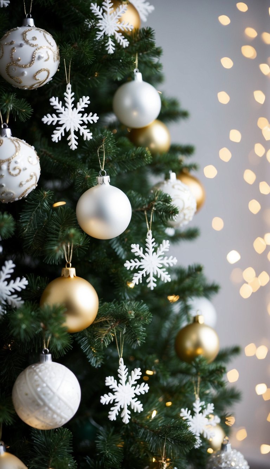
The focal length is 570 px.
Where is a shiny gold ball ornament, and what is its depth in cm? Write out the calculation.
Pixel: (72, 299)
Edges: (58, 277), (89, 325)
Size in pixels = sqrt((89 - 58)^2 + (325 - 277)^2) = 57 px
Actual size ≈ 6.7 cm
Depth = focal length * actual size / size in pixels = 570 * 6.7 / 57 = 67.0 cm
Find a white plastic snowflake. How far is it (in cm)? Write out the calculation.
Pixel: (124, 393)
Edges: (115, 419), (122, 358)
Size in pixels = sqrt((122 - 115)^2 + (419 - 358)^2) = 61 px
Actual size ≈ 7.5 cm
Depth = focal length * actual size / size in pixels = 570 * 7.5 / 61 = 70.1 cm
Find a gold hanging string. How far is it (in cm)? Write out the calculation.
Pixel: (103, 159)
Edges: (102, 138), (102, 170)
Size in pixels = 170 - 138 = 32 px
Actual size ≈ 4.2 cm
Depth = focal length * actual size / size in pixels = 570 * 4.2 / 32 = 74.8 cm
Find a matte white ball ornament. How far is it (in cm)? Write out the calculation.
Pixel: (46, 394)
Edges: (42, 429), (47, 349)
Size in pixels = sqrt((47 - 42)^2 + (429 - 349)^2) = 80 px
Actual size ≈ 8.9 cm
Depth = focal length * actual size / size in pixels = 570 * 8.9 / 80 = 63.4 cm
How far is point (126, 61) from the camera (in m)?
0.78
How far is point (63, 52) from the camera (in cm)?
72.0
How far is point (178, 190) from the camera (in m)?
0.85
